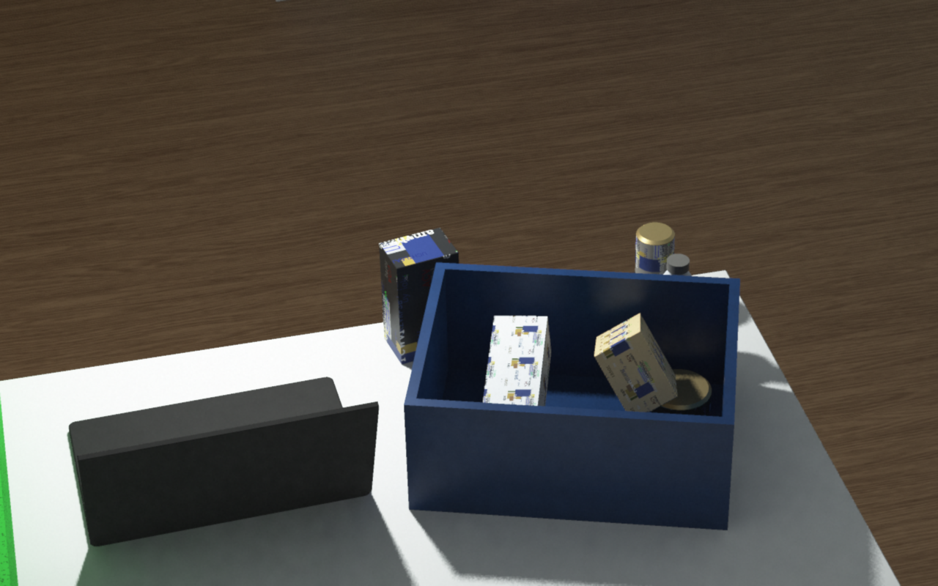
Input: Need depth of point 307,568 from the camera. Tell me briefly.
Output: Maybe 2.75 metres.
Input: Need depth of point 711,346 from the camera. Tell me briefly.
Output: Maybe 2.98 metres.
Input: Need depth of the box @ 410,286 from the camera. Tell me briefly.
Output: Maybe 3.00 metres.
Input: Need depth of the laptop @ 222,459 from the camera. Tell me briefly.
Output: Maybe 2.68 metres.
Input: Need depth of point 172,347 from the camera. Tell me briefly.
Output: Maybe 4.48 metres.
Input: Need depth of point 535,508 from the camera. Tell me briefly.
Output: Maybe 2.80 metres.
